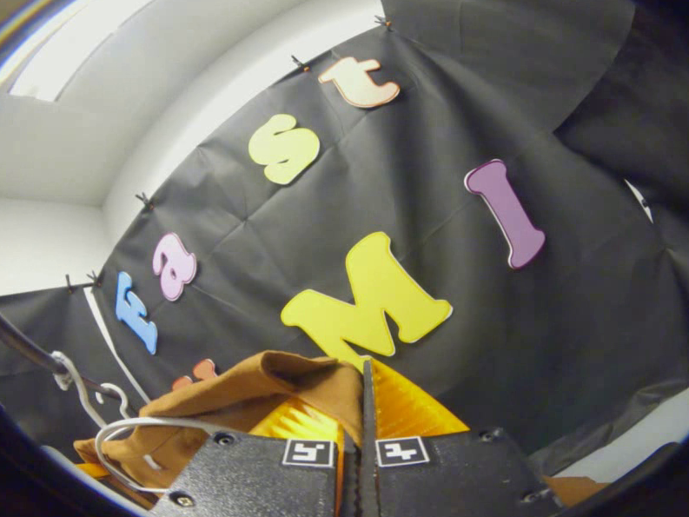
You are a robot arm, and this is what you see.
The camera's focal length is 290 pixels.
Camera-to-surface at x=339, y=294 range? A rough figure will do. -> 66 centimeters
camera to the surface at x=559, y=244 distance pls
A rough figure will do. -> 57 centimeters
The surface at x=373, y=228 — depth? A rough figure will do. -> 67 centimeters
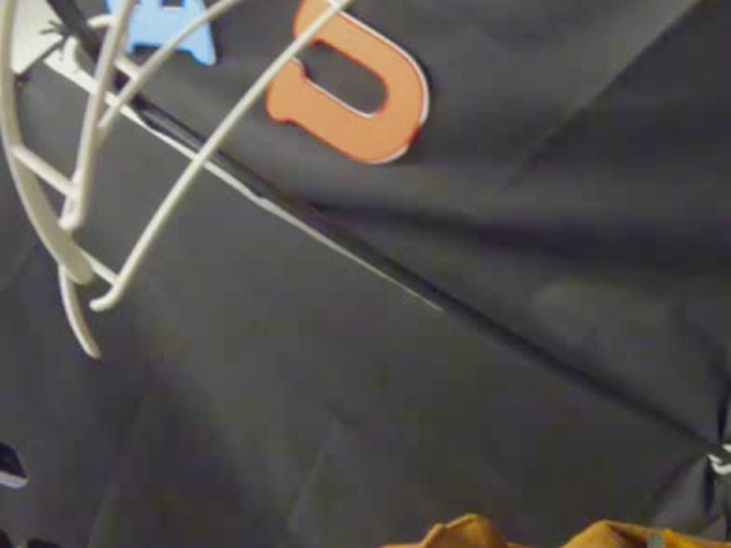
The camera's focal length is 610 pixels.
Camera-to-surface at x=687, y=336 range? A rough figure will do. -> 95 centimeters
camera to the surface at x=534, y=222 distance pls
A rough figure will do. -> 91 centimeters
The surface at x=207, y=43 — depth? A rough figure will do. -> 99 centimeters
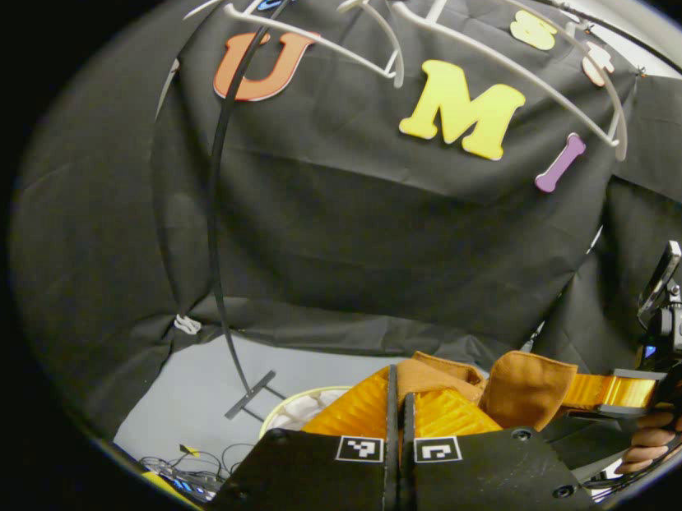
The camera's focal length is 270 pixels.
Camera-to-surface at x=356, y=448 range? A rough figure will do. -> 6 centimeters
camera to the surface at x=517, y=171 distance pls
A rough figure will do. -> 62 centimeters
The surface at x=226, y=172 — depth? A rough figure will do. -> 69 centimeters
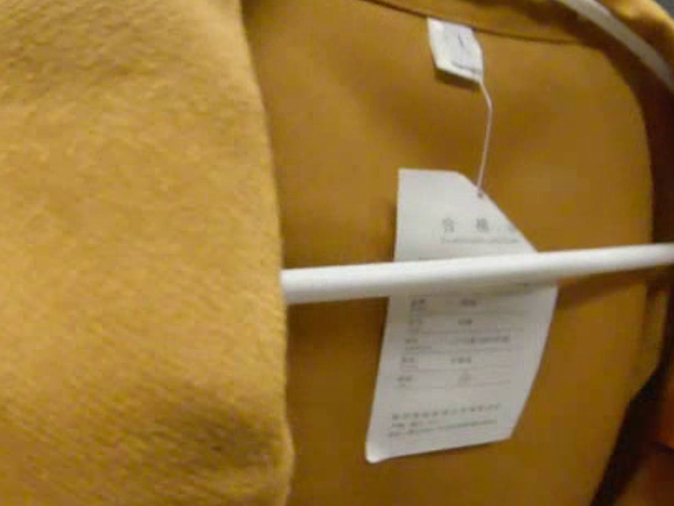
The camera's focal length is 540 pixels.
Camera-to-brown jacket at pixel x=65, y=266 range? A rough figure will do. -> 7 centimeters
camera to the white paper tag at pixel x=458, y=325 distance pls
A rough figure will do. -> 16 centimeters
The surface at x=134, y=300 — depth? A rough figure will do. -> 7 centimeters
